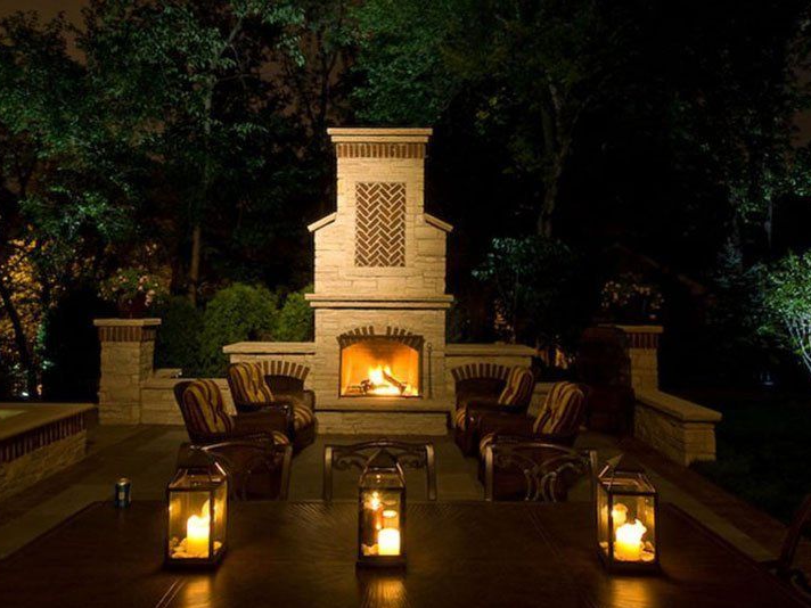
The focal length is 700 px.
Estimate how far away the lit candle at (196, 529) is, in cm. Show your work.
Endpoints: (206, 500), (204, 557)
Real span ≈ 20.0 cm
Span in pixels = √((206 - 204)² + (557 - 500)²) = 57 px
Depth = focal length · real span / span in pixels = 700 · 20.0 / 57 = 245.6 cm
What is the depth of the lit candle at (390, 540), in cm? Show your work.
Endpoints: (388, 527), (388, 556)
Real span ≈ 10.1 cm
Span in pixels = 556 - 527 = 29 px
Depth = focal length · real span / span in pixels = 700 · 10.1 / 29 = 243.8 cm
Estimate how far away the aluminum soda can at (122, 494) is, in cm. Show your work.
Endpoints: (123, 477), (122, 508)
Real span ≈ 13.7 cm
Span in pixels = √((123 - 122)² + (508 - 477)²) = 31 px
Depth = focal length · real span / span in pixels = 700 · 13.7 / 31 = 309.4 cm
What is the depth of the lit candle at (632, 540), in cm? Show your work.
Endpoints: (635, 519), (635, 562)
Real span ≈ 15.0 cm
Span in pixels = 562 - 519 = 43 px
Depth = focal length · real span / span in pixels = 700 · 15.0 / 43 = 244.2 cm
